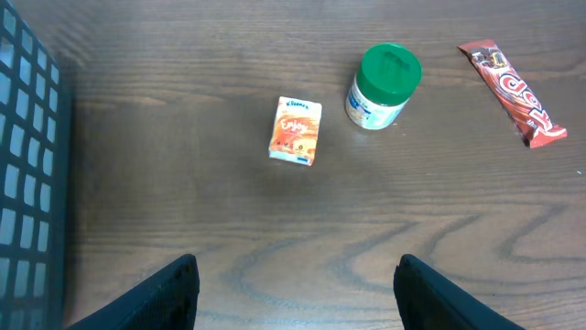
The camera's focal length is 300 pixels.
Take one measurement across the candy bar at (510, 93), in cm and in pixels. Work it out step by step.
True size ~ 17.7 cm
Endpoints: (470, 43), (550, 141)
Size in the image = sqrt((550 - 470)**2 + (141 - 43)**2) = 127 px
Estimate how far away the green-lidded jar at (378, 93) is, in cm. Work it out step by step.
True size ~ 9.9 cm
Endpoints: (362, 127), (402, 46)
Size in the image = sqrt((402 - 362)**2 + (127 - 46)**2) = 90 px
Depth = focal length * true size / size in the image = 300 * 9.9 / 90 = 33.0 cm
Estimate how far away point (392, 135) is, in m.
0.378
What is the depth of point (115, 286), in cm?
29.7
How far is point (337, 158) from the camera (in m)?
0.363
